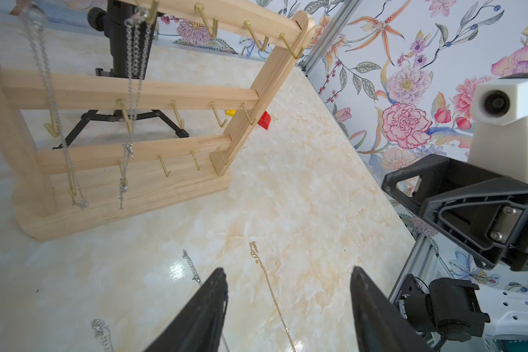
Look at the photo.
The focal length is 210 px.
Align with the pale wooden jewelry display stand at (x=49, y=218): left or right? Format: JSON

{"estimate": "left"}

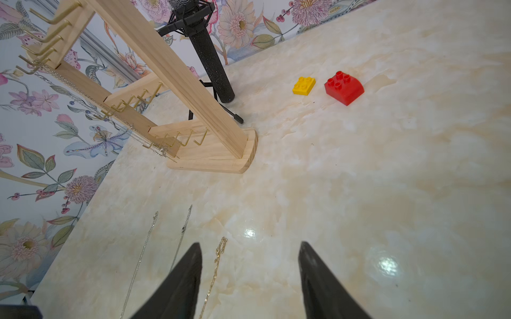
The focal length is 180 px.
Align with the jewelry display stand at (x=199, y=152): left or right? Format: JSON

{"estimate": "left"}

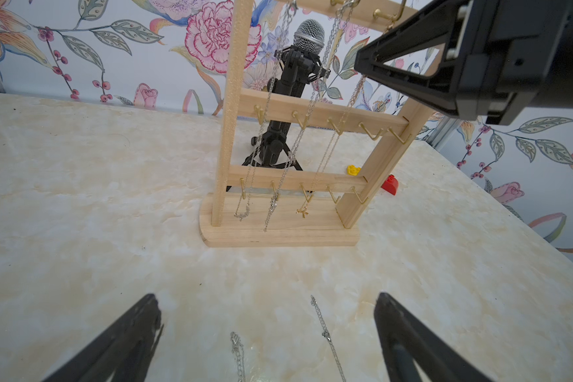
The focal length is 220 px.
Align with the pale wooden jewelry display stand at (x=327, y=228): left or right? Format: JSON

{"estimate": "right"}

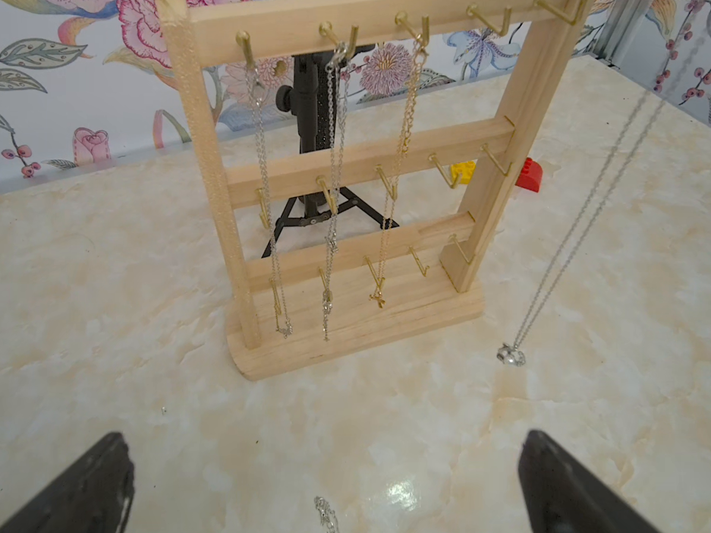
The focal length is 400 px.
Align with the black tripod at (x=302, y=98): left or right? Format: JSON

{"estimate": "left"}

